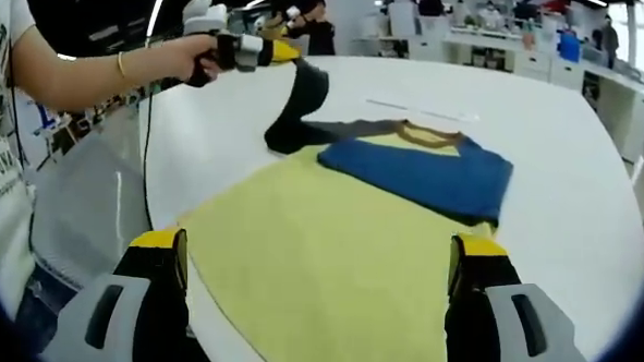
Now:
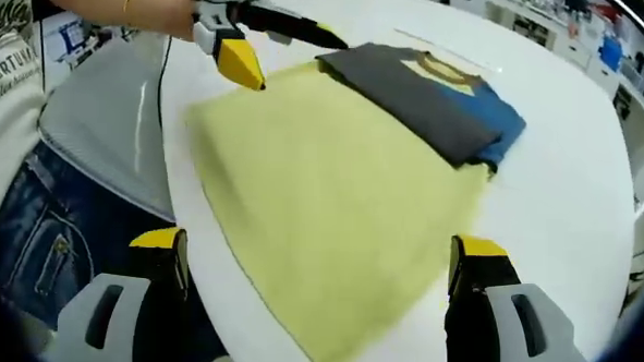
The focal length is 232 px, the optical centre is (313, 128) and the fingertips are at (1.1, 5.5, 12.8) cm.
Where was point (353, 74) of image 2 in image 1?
[340, 159]
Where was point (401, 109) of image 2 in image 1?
[395, 185]
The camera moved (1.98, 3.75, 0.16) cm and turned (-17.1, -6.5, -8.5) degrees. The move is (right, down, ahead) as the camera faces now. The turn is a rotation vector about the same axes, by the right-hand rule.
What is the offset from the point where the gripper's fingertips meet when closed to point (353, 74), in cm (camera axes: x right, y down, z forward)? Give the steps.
Same point in image 1: (340, 159)
Lens distortion: too large to triangulate
Depth ≈ 34.9 cm
Right of the camera ≈ 6.1 cm
Down from the camera ≈ -8.3 cm
From the fingertips = (right, down, depth) − fingertips = (6.1, -8.3, 34.9) − (1.1, 5.5, 12.8) = (5.0, -13.8, 22.1) cm
Would the fingertips close on that exact spot? no
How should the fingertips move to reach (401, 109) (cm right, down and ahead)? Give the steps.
Same point in image 1: (395, 185)
Lens distortion: too large to triangulate
Depth ≈ 28.2 cm
Right of the camera ≈ 11.2 cm
Down from the camera ≈ -2.4 cm
From the fingertips = (right, down, depth) − fingertips = (11.2, -2.4, 28.2) − (1.1, 5.5, 12.8) = (10.1, -7.9, 15.4) cm
Would the fingertips close on that exact spot? no
